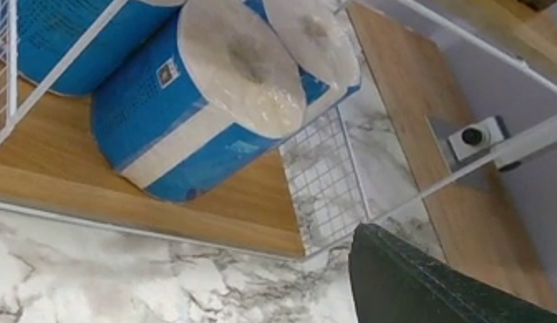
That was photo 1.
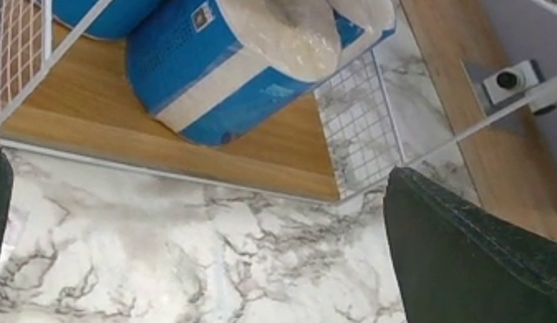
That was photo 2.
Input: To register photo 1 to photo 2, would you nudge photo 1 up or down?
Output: up
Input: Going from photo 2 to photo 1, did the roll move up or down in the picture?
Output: down
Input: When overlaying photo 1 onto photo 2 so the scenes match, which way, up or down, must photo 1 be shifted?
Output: up
